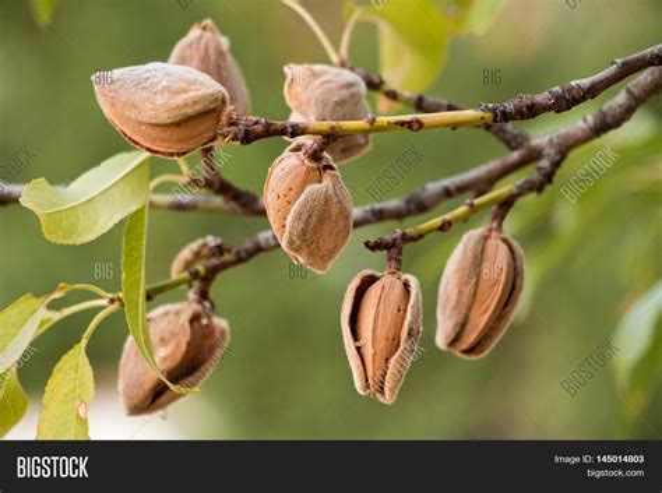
What depth would a depth sensor at the camera report for the green stem at (401, 123)?
a) 198.3 cm
b) 113.3 cm
c) 37.0 cm
d) 64.7 cm

c

How far should the jaws open to grab the thin twig at (439, 105)? I need it in cm.

0.5 cm

From end to end, how long is the fuzzy almond husk at (164, 108)?
a) 6.2 cm
b) 3.6 cm

b

